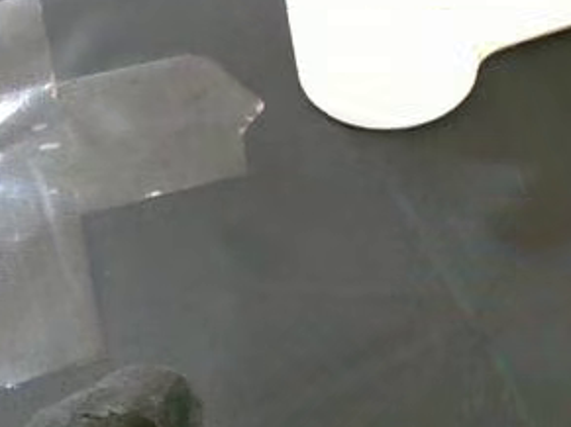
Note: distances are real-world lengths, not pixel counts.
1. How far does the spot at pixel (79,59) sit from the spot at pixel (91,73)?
0.9 cm.
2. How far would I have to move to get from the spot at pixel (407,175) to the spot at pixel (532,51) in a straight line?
7.5 cm.
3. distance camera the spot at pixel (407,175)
26.6 cm.
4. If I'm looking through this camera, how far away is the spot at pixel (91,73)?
31.3 cm.
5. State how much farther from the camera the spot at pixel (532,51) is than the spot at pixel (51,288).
3.9 cm.
